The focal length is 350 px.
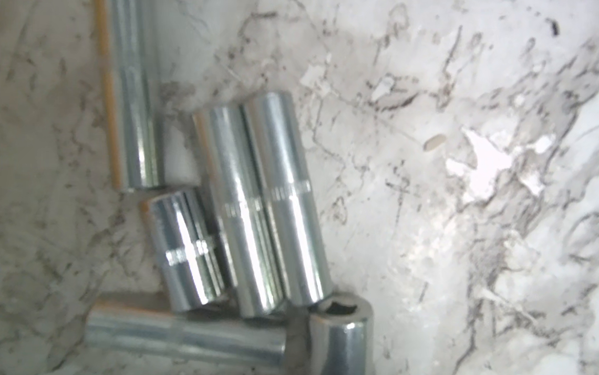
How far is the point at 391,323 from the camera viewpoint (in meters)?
0.088

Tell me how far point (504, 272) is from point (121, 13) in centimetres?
10.4

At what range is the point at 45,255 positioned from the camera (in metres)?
0.086

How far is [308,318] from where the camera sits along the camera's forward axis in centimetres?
8.0

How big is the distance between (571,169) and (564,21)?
0.034 m

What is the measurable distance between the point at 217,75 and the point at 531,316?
0.322 feet

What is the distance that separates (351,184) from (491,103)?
0.039 metres

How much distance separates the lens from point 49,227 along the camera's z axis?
0.085 m

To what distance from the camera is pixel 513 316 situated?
0.088m

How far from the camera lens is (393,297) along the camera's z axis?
0.287ft

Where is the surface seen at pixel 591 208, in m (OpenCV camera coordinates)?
(0.077, 0.005, 0.085)

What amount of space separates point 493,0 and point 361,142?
4.4 cm

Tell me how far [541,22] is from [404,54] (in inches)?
1.35

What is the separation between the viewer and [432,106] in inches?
3.27

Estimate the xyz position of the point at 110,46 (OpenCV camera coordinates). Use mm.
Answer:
(-37, -26, 74)

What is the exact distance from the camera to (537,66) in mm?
82

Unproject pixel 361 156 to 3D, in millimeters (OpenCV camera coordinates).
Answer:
(15, -7, 84)

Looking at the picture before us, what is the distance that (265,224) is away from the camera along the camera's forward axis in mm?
76
